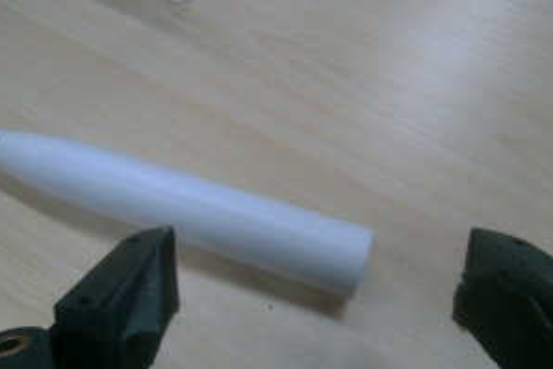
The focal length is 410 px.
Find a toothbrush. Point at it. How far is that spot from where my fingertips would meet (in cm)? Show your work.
Where the fingertips would meet: at (313, 245), depth ≈ 11.2 cm
Toothbrush: at (305, 245), depth ≈ 14.0 cm
Forward = object depth - fingertip depth = 14.0 - 11.2 = 2.8 cm
Right of the fingertips ≈ -0.1 cm
Down from the fingertips ≈ 0.2 cm
Total distance = √(forward² + right² + down²) = √(2.8² + (-0.1)² + 0.2²) = 2.8 cm
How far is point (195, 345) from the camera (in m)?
0.140
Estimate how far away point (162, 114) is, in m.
0.195
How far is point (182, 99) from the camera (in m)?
0.201
